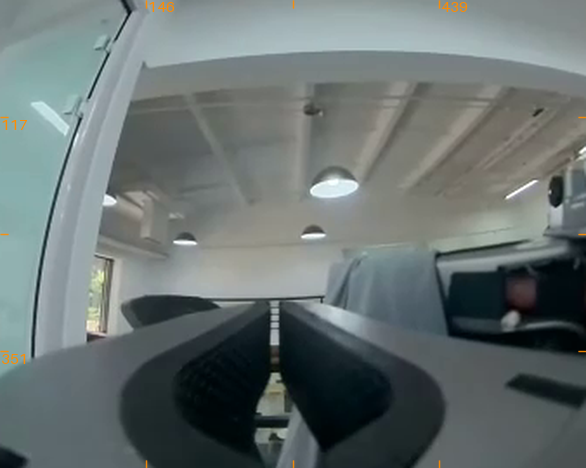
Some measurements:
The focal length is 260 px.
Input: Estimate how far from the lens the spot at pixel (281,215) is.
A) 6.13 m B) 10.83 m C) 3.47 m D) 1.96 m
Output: A
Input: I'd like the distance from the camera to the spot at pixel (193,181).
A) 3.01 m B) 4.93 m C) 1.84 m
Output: B
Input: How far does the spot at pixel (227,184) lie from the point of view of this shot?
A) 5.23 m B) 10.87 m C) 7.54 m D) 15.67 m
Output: A
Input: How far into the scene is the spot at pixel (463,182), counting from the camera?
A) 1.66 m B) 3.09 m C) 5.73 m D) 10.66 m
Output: C
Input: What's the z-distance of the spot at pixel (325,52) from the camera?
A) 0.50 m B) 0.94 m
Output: B
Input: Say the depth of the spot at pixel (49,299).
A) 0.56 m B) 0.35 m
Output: A
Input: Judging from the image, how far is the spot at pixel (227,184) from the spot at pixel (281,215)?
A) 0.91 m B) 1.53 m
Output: B
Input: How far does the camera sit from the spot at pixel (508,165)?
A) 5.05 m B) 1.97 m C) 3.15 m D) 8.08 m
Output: A
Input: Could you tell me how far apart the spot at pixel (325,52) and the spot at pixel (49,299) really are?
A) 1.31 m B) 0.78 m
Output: A
